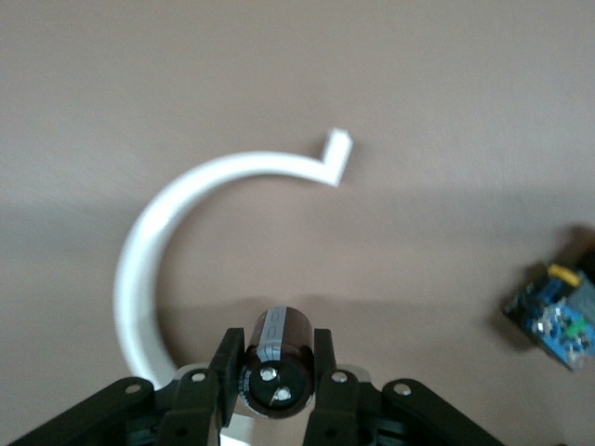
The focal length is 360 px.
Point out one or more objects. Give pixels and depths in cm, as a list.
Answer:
- capacitor [278,361]: 13.1 cm

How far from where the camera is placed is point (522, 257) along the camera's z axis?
0.21 metres

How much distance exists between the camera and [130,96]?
0.646 feet

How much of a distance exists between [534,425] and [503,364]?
4.3 centimetres

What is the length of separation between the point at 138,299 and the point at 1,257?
0.09 m

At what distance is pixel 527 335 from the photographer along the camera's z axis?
204mm

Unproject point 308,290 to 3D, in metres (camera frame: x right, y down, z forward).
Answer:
(0.004, 0.036, 0.207)

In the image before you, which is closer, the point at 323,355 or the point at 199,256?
the point at 323,355

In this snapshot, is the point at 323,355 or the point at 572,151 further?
the point at 572,151

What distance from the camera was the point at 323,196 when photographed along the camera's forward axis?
0.20m

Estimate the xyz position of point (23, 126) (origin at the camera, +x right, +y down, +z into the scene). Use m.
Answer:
(-0.153, -0.055, 0.197)

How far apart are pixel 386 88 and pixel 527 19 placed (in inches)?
3.42

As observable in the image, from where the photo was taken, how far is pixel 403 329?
21.0 centimetres

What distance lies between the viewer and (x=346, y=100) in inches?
7.83

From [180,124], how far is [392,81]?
0.393 ft

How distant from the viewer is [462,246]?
0.679 ft

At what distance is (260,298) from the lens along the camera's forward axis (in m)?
0.21
